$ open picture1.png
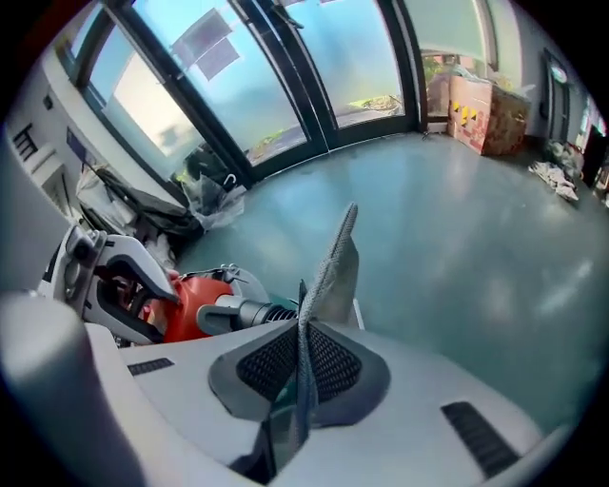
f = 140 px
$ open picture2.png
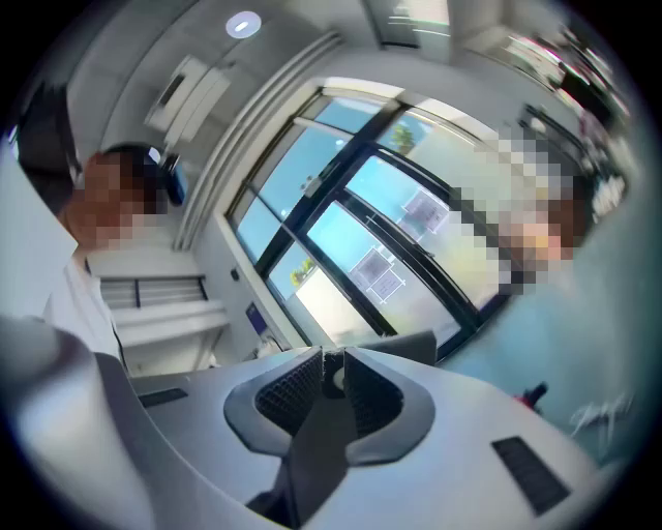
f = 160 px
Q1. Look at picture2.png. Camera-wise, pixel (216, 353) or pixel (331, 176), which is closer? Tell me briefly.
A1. Pretty sure it's pixel (331, 176).

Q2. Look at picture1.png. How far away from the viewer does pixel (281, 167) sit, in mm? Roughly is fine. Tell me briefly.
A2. 1230 mm, roughly.

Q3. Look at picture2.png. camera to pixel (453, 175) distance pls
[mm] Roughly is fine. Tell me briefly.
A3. I'd say 1435 mm.

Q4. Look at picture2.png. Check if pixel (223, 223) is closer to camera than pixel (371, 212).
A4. No

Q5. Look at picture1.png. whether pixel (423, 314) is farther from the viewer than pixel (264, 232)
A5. No

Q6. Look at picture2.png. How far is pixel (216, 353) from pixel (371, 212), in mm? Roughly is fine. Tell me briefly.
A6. About 3790 mm, straight-line.

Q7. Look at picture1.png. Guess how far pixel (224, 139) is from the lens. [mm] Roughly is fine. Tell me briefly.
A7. Pixel (224, 139) sits about 994 mm away.

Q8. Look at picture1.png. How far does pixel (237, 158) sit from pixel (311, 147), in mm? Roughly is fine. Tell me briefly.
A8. Looks like 694 mm.

